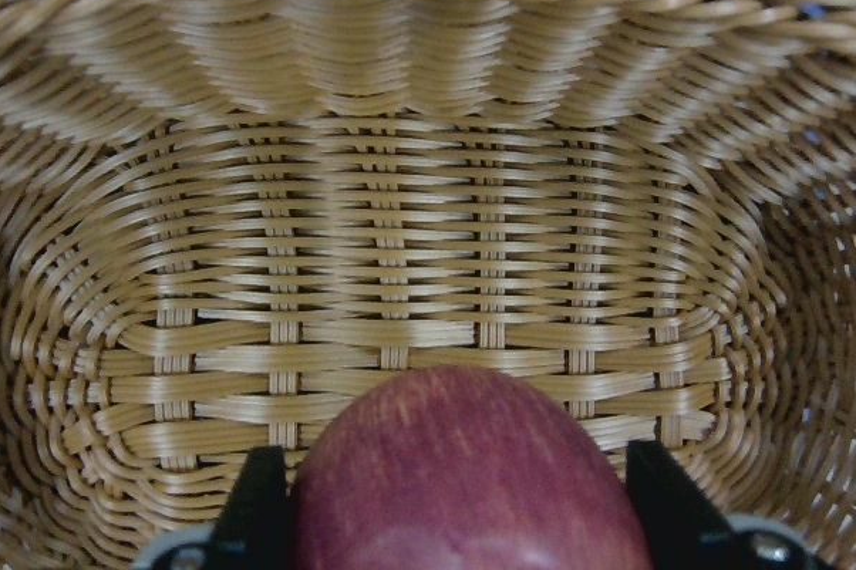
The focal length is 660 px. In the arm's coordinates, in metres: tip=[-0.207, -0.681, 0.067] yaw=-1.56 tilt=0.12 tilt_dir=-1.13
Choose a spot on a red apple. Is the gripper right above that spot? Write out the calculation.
Red apple: at (452, 469)
Going straight down, the gripper lands at: (452, 466)
Gap right in the picture ≈ -0.004 m
Gap up in the picture ≈ 0.009 m
Picture right, in the arm's axes = (cos(yaw), sin(yaw)) = (cos(-1.56), sin(-1.56)) = (0.011, -1.000)
Picture up, in the arm's axes = (-sin(yaw), cos(yaw)) = (1.000, 0.011)
Move = gap right × picture right + gap up × picture up = -0.004 × (0.011, -1.000) + 0.009 × (1.000, 0.011) = (0.009, 0.004) m
Target = tip + move = (-0.207, -0.681) + (0.009, 0.004) = (-0.198, -0.677) m
Length of the move = √(0.009² + 0.004²) = 0.010 m
Lined up (within 0.02 m)? 0.010 < 0.02, so yes
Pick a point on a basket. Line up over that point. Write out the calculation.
Basket: at (279, 161)
Going straight down, the gripper lands at: (452, 466)
Gap right in the picture ≈ -0.042 m
Gap up in the picture ≈ 0.076 m
Picture right, in the arm's axes = (cos(yaw), sin(yaw)) = (cos(-1.56), sin(-1.56)) = (0.011, -1.000)
Picture up, in the arm's axes = (-sin(yaw), cos(yaw)) = (1.000, 0.011)
Move = gap right × picture right + gap up × picture up = -0.042 × (0.011, -1.000) + 0.076 × (1.000, 0.011) = (0.076, 0.043) m
Target = tip + move = (-0.207, -0.681) + (0.076, 0.043) = (-0.131, -0.638) m
Length of the move = √(0.076² + 0.043²) = 0.087 m
Lined up before the move (within 0.02 m)? 0.087 ≥ 0.02, so no
